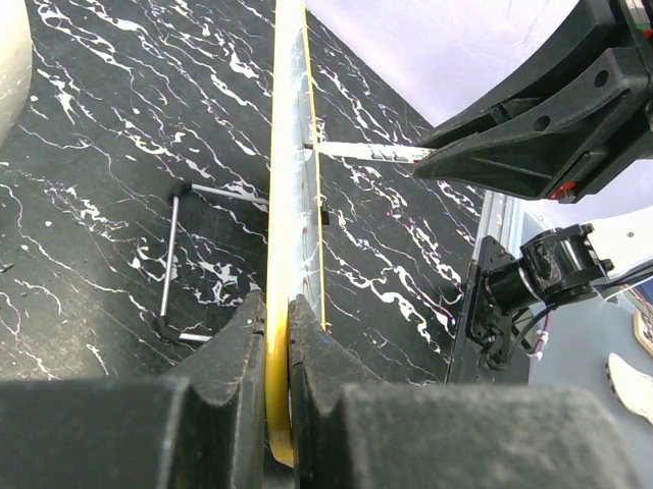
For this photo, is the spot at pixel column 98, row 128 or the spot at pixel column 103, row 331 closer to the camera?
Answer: the spot at pixel column 103, row 331
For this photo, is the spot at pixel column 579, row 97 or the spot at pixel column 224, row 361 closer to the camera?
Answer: the spot at pixel column 224, row 361
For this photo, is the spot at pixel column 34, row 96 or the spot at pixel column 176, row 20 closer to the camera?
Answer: the spot at pixel column 34, row 96
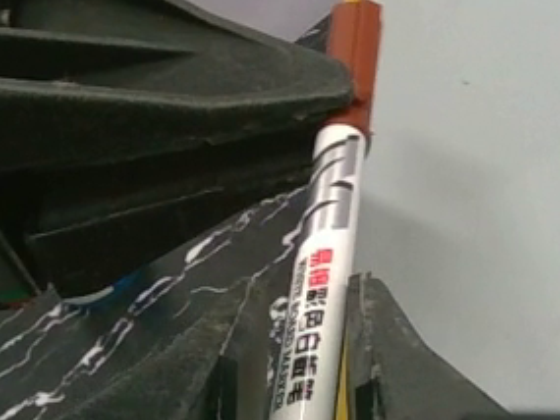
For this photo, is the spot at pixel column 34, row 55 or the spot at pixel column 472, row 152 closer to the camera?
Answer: the spot at pixel column 34, row 55
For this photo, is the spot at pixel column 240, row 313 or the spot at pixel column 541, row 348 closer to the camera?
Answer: the spot at pixel column 240, row 313
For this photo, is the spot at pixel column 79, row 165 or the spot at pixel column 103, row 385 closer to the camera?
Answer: the spot at pixel column 79, row 165
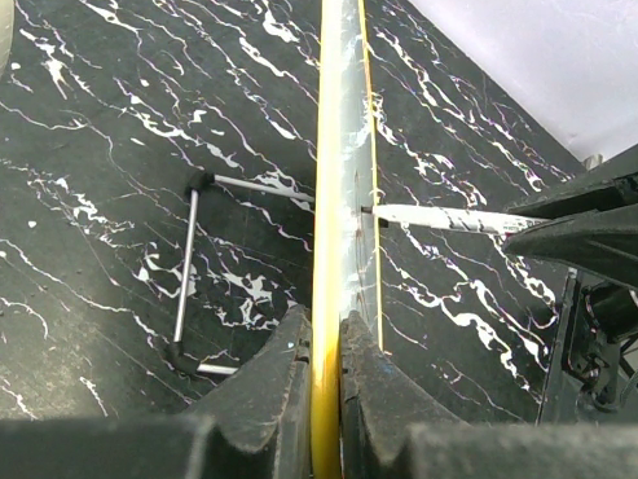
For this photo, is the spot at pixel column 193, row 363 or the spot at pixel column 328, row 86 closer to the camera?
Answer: the spot at pixel column 328, row 86
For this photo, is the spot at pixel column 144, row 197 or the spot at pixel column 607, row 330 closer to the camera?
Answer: the spot at pixel column 144, row 197
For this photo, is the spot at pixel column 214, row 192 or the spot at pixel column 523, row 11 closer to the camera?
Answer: the spot at pixel column 214, row 192
